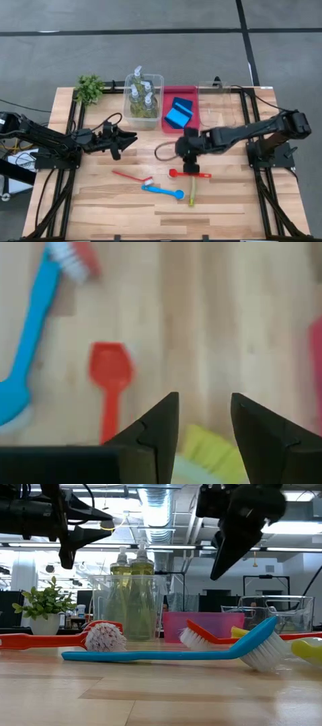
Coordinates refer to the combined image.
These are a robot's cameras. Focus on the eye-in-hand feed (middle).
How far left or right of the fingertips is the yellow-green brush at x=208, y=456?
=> About 12mm to the right.
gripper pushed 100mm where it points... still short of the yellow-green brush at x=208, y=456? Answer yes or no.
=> No.
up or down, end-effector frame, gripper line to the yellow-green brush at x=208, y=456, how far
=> Should be 103mm down.
